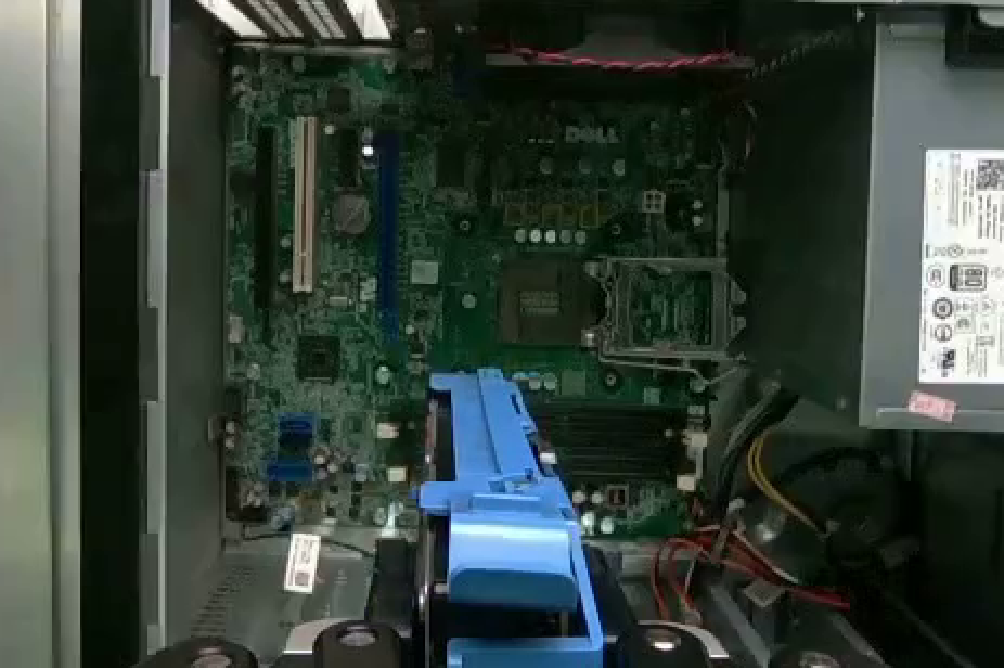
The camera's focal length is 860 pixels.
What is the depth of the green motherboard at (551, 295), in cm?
42.0
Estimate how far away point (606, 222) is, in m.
0.421
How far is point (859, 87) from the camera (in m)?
0.291
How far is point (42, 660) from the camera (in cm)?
46.5
